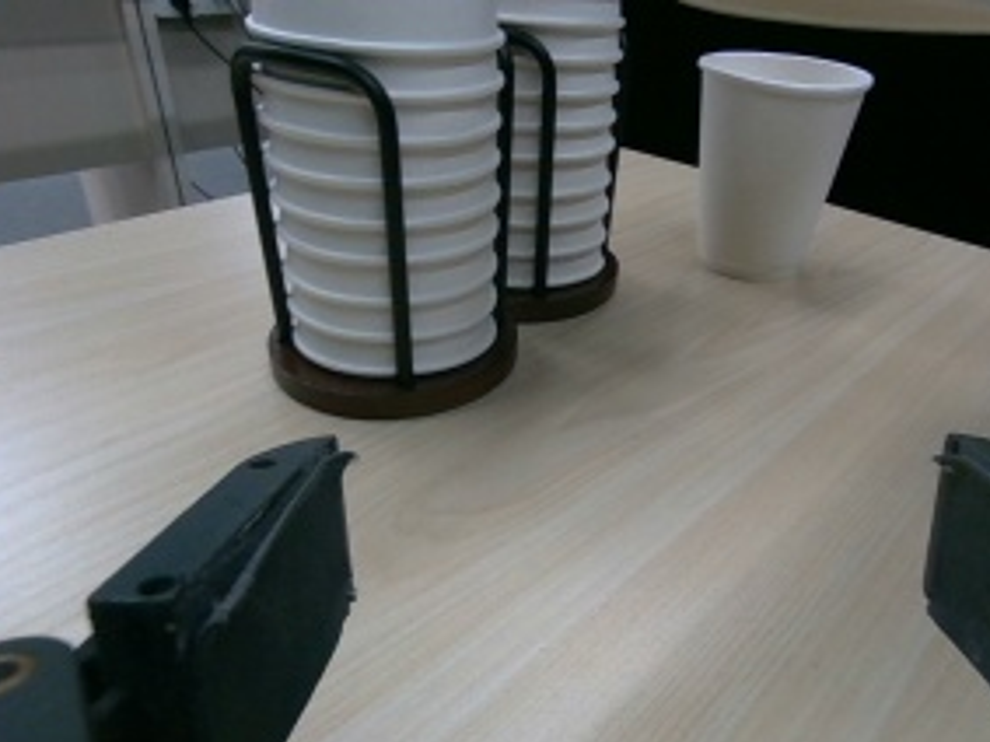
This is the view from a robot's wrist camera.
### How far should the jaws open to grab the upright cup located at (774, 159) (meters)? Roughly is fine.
0.07 meters

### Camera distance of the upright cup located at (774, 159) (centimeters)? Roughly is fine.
38 centimeters

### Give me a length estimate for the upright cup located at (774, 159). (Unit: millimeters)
118 millimeters

